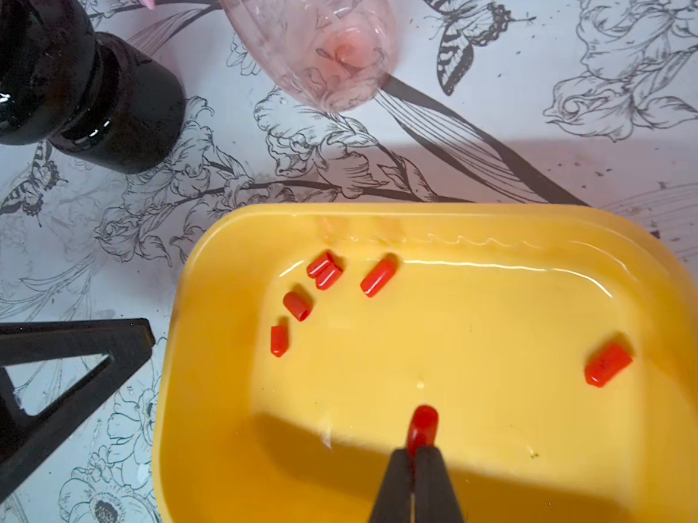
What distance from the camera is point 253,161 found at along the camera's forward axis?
31.1 cm

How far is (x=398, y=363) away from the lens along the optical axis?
236mm

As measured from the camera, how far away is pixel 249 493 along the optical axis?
0.25 metres

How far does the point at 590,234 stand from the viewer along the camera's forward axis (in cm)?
15.1

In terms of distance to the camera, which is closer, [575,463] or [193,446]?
[575,463]

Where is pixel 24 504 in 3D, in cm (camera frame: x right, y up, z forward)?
(-25.1, -17.9, 37.3)

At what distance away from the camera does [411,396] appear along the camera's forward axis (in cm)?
23.1

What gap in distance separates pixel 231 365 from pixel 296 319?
45mm

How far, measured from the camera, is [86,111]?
11.94 inches

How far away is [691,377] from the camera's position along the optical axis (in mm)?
129

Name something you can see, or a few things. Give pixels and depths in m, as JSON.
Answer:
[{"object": "tray", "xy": [471, 326], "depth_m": 0.218}]

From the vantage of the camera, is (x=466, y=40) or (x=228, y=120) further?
(x=228, y=120)

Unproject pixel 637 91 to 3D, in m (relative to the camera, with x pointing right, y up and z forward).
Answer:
(0.158, 0.087, 0.193)

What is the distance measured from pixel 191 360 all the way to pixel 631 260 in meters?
0.23

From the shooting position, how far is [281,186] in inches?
11.69

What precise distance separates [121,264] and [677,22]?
417mm

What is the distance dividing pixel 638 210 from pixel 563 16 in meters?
0.12

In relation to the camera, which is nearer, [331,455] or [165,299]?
[331,455]
